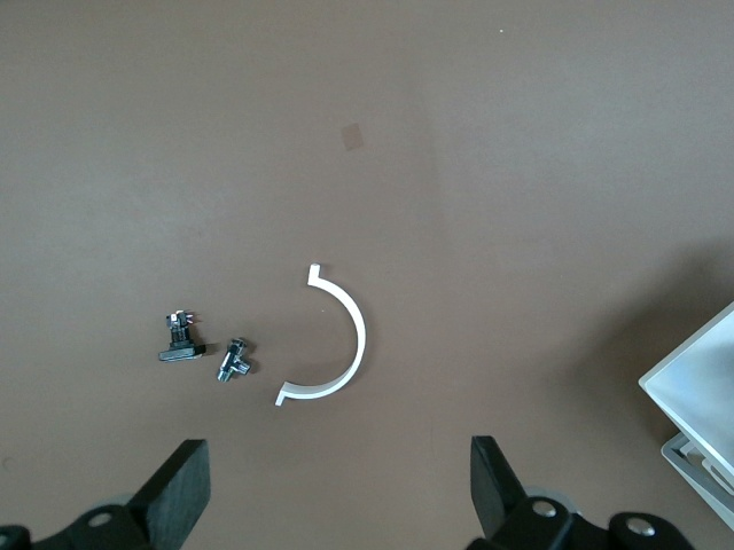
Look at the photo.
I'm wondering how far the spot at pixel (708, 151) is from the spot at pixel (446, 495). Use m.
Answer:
Around 0.544 metres, point to point.
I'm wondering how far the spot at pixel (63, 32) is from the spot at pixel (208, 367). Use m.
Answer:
Around 0.468 metres, point to point.
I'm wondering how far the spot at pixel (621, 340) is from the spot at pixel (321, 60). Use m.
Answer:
Around 0.514 metres, point to point.
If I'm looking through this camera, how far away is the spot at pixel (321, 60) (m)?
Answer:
Looks like 0.543 metres.
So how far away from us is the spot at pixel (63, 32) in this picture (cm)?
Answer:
About 56.1 centimetres from the camera.
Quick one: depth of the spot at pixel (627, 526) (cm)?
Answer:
9.6 centimetres, roughly.
